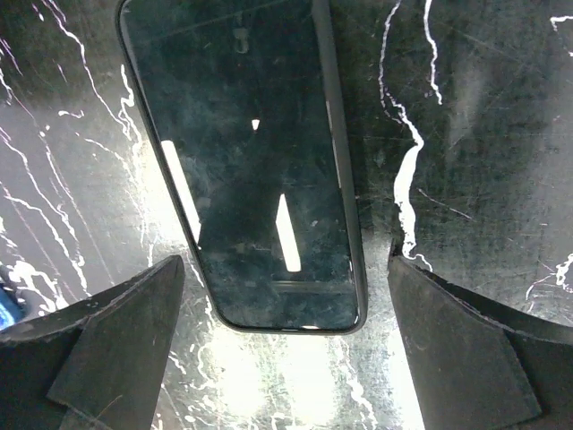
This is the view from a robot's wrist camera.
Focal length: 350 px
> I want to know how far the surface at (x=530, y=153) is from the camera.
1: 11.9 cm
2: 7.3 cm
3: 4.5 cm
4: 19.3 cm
1
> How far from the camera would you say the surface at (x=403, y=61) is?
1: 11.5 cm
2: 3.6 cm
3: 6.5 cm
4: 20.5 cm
1
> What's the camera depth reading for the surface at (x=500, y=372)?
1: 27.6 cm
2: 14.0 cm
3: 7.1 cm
3
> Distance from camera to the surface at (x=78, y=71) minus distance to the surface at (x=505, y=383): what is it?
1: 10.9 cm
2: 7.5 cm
2
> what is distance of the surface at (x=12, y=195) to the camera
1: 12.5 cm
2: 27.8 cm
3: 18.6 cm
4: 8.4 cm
3
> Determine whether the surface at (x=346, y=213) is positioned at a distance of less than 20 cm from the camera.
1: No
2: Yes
2
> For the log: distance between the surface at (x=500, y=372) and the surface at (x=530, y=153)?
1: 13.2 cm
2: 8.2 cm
2
